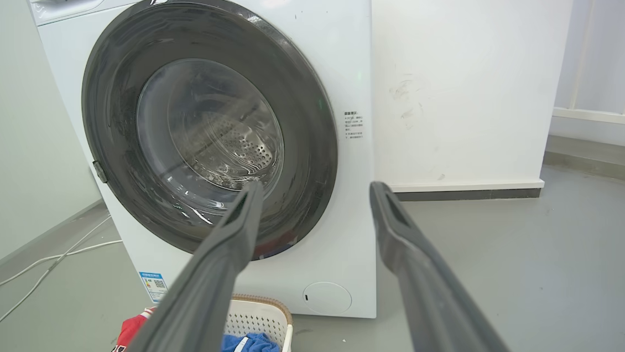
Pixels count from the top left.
The camera sees the closed washing machine door at column 208, row 128 at a depth of 55.0 centimetres.
The camera sees pixel column 158, row 212 at a depth of 57.0 centimetres.
The camera sees pixel column 439, row 22 at a depth of 87.2 centimetres.
The camera sees pixel column 223, row 141 at a depth of 56.1 centimetres.
The camera sees pixel column 254, row 220 at a depth of 9.8 centimetres.
